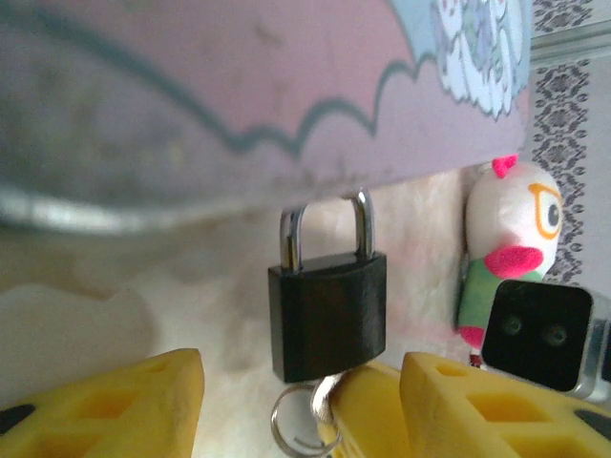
<question>Please give distance of the shackle at (362, 224) from pixel (380, 325). A rough figure will do.</question>
<answer>Roughly 28 mm.</answer>
<question>From where this photo was taken, how far away is the key at (324, 401)? A rough figure will do.</question>
<answer>Depth: 106 mm.</answer>
<question>What's the distance to pixel (380, 325) from the camera position? A rough figure will do.</question>
<answer>Pixel (380, 325) sits about 104 mm away.</answer>
<question>How far would I have to move to get from the padlock at (327, 320) to the plush toy at (511, 239) in a straight line? A rough figure will do.</question>
<answer>Just about 296 mm.</answer>
<question>what depth is the plush toy at (511, 239) at
A rough figure will do.</question>
<answer>That's 329 mm.</answer>
<question>Give the depth of pixel (455, 383) relative to the camera. A rough figure will do.</question>
<answer>The camera is 73 mm from pixel (455, 383).</answer>
<question>How much distance separates the camera from the padlock at (327, 320)? A rough figure will do.</question>
<answer>Depth: 94 mm.</answer>
